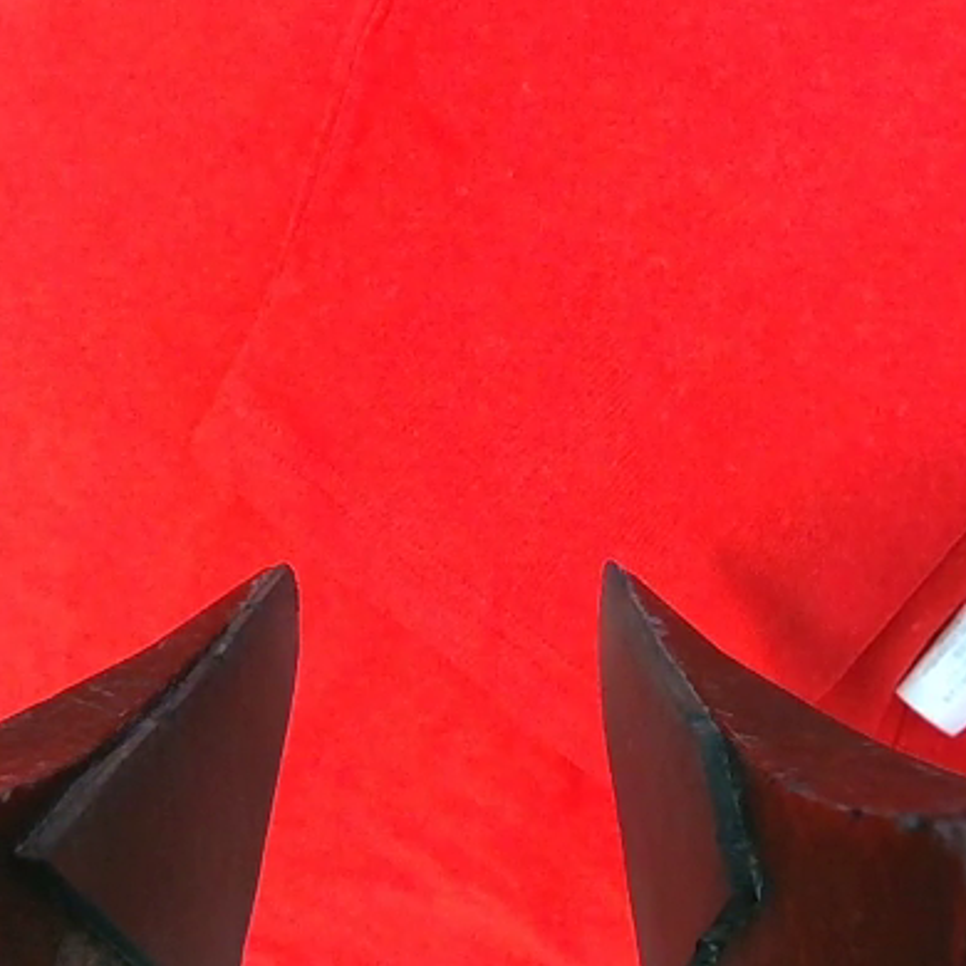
<question>Measure how far the red cloth at pixel (x=444, y=246) is from the gripper's fingertips. I need it in cm.</question>
<answer>Approximately 11.1 cm.</answer>
<question>Distance the end effector must still advance to come level with the small white neck label in cm?</question>
<answer>Around 2.5 cm forward.</answer>
<question>Give the horizontal offset in the image from the fingertips to the small white neck label. I need it in cm.</question>
<answer>Roughly 11.4 cm right for the small white neck label.</answer>
